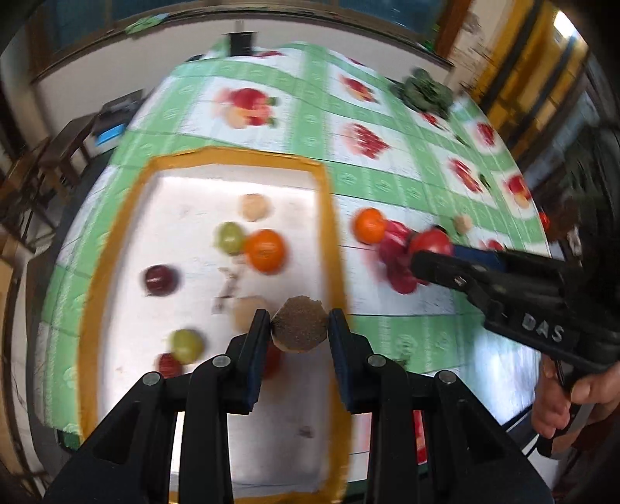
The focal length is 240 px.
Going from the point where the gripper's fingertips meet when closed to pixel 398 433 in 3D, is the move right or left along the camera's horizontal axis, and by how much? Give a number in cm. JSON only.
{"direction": "right", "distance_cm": 2.5}

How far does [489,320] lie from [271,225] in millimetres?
195

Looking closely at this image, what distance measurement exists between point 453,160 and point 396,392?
47.5 centimetres

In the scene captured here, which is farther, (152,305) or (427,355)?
(427,355)

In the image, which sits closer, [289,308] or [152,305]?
[289,308]

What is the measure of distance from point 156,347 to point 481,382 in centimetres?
33.1

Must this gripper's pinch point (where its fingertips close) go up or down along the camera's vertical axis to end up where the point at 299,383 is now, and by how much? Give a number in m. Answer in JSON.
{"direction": "down", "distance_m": 0.065}

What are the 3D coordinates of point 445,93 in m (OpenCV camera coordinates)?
(0.377, -0.411, 0.419)

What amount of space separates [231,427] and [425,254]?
0.596 feet

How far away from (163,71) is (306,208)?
135.9 cm

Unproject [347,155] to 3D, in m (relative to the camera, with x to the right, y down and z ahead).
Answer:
(0.068, -0.134, 0.302)

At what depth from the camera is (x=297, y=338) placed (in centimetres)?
11.5

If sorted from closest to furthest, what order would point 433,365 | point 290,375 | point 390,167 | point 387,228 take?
point 290,375
point 433,365
point 387,228
point 390,167

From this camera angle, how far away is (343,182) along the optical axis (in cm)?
27.5

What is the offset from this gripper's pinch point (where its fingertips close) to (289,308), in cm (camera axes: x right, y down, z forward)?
(-0.4, -0.8, -1.2)

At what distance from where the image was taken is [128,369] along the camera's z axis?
14.0 centimetres

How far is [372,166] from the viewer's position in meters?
0.300

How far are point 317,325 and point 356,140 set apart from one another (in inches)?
12.01

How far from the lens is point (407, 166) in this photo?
1.046 feet

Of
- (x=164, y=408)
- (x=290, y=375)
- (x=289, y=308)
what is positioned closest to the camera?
(x=164, y=408)

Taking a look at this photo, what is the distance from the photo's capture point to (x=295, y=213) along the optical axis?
239 mm

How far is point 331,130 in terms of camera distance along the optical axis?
0.328 meters

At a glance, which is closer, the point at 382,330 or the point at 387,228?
the point at 382,330

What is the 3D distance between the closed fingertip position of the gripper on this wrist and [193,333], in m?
0.086

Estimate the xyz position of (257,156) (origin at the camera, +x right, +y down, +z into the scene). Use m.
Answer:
(-0.039, -0.093, 0.214)

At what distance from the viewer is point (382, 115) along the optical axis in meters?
0.393

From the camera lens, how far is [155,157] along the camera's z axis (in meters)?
0.200
